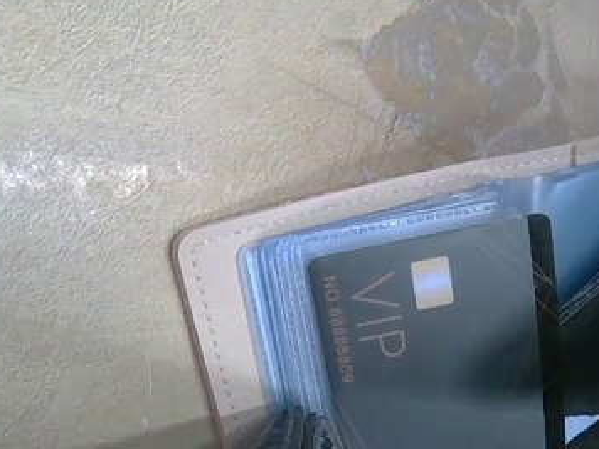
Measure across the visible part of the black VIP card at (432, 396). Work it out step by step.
Actual size ≈ 5.2 cm
Endpoints: (333, 413), (547, 377)
Apparent size = sqrt((547 - 333)^2 + (413 - 377)^2) = 217 px
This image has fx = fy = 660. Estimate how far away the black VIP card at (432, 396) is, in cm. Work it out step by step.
Depth = focal length * actual size / apparent size = 660 * 5.2 / 217 = 15.8 cm
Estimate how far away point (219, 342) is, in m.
0.138
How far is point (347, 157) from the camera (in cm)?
15.9
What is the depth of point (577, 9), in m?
0.222
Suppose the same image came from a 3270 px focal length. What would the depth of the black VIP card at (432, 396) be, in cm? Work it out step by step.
Depth = focal length * actual size / apparent size = 3270 * 5.2 / 217 = 78.4 cm
